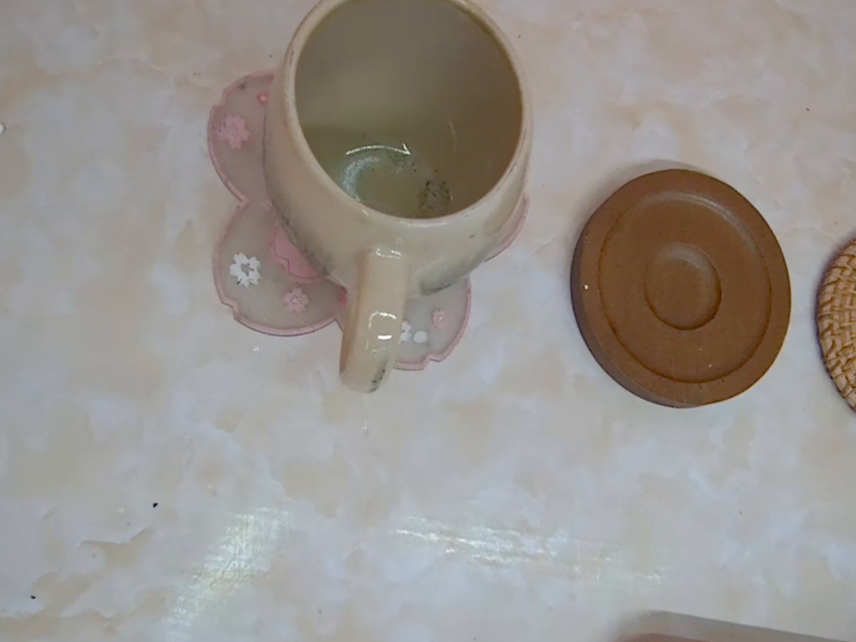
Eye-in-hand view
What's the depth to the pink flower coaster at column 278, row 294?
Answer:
Measured from the camera, the pink flower coaster at column 278, row 294 is 29.2 cm away.
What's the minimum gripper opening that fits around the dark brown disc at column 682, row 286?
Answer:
The breadth of the dark brown disc at column 682, row 286 is about 11.1 cm.
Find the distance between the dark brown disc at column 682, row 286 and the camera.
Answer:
Relative to the camera, the dark brown disc at column 682, row 286 sits at a depth of 31.3 cm.
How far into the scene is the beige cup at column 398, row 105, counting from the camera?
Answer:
From where the picture was taken, the beige cup at column 398, row 105 is about 27.1 cm away.
